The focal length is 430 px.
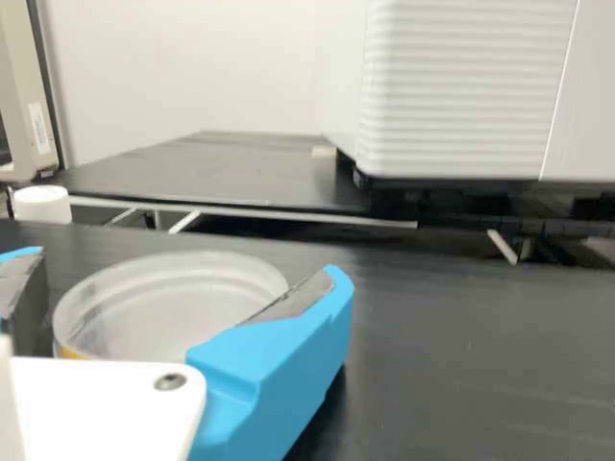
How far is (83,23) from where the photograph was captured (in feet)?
3.21

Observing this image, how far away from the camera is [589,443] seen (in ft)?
0.44

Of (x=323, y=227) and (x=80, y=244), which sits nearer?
(x=80, y=244)

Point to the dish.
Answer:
(184, 299)

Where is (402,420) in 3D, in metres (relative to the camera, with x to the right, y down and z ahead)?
(0.031, 0.063, 0.143)

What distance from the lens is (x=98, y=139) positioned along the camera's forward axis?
3.510 feet

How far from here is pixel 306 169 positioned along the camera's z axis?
0.56 meters

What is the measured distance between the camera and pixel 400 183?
33.2 centimetres

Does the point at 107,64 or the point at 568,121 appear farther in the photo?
the point at 107,64

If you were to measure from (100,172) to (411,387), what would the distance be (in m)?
0.46

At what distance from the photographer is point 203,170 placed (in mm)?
535

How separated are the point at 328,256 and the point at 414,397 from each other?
0.13 meters

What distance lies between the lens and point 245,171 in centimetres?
54.4

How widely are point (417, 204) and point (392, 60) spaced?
150 millimetres

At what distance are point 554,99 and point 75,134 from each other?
1.09 m

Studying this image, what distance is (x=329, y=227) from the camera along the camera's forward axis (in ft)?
1.29

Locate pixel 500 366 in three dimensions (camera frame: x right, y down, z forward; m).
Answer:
(0.076, 0.054, 0.172)

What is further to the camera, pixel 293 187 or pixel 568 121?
pixel 293 187
